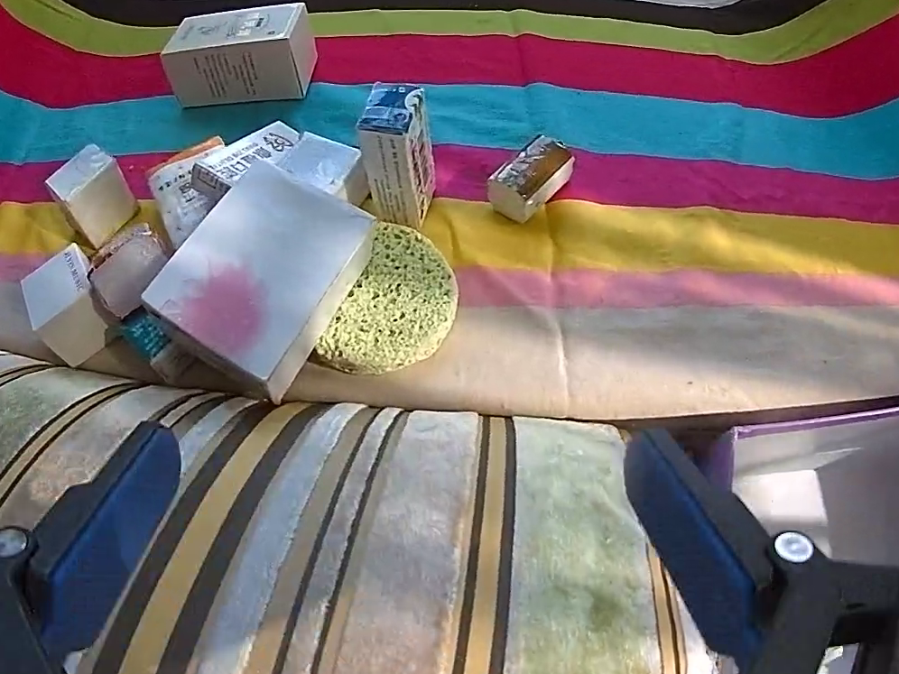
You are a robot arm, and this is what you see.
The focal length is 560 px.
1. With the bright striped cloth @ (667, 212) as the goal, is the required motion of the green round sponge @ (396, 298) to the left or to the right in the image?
Right.
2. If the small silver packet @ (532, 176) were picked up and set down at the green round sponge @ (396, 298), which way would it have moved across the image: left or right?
Left.
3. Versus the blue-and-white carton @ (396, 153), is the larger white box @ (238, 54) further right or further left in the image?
Left.
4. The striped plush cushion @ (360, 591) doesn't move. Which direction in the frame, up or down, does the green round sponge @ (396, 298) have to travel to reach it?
Down.
